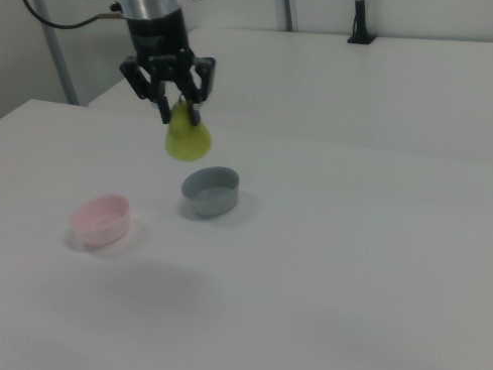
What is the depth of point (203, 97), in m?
0.869
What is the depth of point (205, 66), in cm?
83.5
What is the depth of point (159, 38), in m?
0.801
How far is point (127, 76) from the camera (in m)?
0.877
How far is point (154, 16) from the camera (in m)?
0.790
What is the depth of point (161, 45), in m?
0.807
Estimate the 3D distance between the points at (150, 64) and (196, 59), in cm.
6.7
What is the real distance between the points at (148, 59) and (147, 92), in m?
0.058
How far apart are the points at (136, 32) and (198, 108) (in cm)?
14.5
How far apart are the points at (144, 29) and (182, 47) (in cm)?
5.8
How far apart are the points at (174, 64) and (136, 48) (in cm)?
5.5
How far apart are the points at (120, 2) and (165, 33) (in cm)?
6.8
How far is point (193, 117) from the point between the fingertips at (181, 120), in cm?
3.0
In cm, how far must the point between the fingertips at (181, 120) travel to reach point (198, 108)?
4.3
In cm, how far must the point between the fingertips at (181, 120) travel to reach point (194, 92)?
5.9
